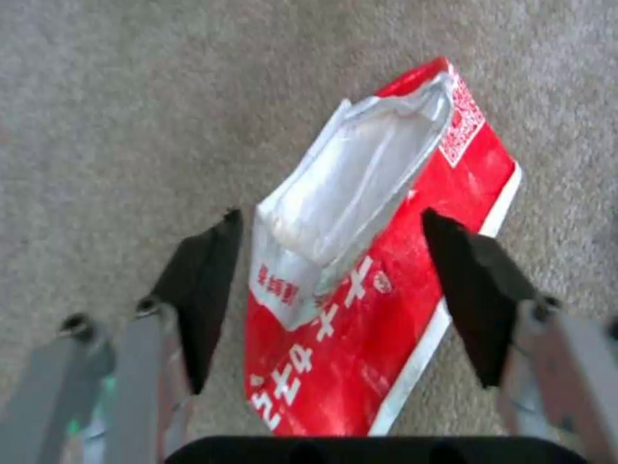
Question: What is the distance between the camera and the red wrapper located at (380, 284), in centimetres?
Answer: 14.9 cm

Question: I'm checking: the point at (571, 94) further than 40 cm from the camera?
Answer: nope

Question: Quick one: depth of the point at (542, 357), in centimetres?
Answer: 7.3 cm

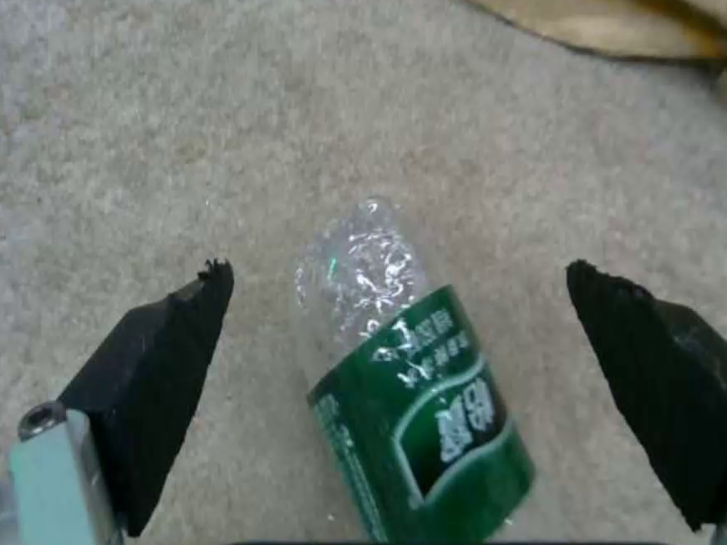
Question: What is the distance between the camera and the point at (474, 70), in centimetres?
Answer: 24.3 cm

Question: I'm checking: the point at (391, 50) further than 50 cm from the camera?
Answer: nope

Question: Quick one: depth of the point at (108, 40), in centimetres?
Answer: 23.6 cm

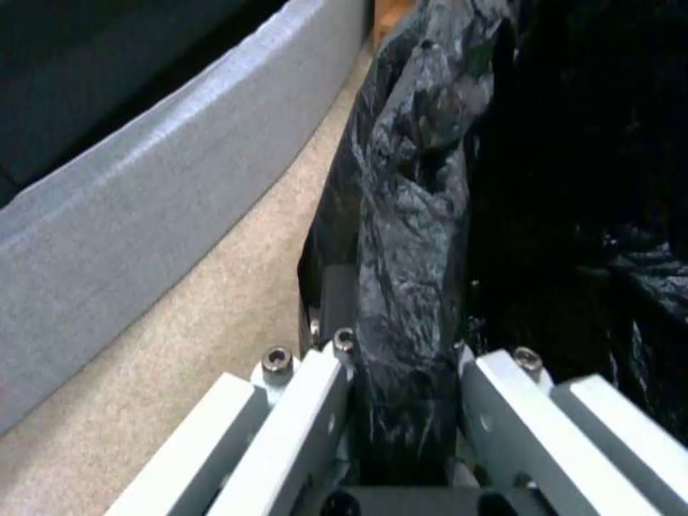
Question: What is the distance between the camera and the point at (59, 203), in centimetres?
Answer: 37.0 cm

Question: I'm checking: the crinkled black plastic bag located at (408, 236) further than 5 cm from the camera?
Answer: yep

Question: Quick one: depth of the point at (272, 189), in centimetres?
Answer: 62.9 cm

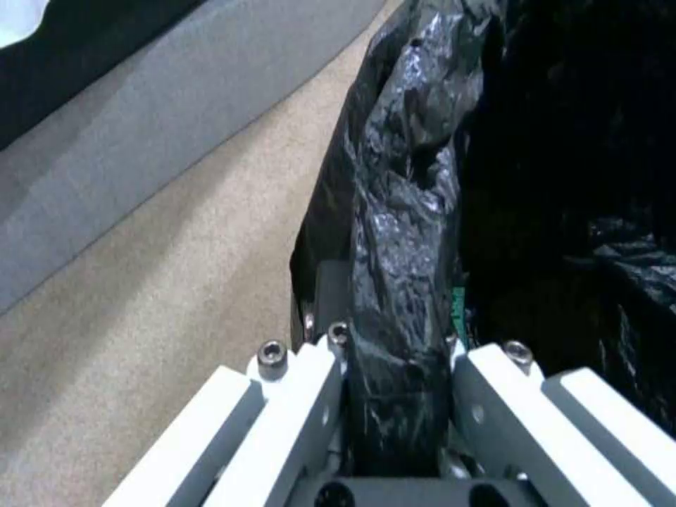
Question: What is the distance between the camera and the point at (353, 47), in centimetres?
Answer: 79.6 cm

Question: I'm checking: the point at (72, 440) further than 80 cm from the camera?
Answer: nope

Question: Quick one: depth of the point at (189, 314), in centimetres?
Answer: 47.6 cm

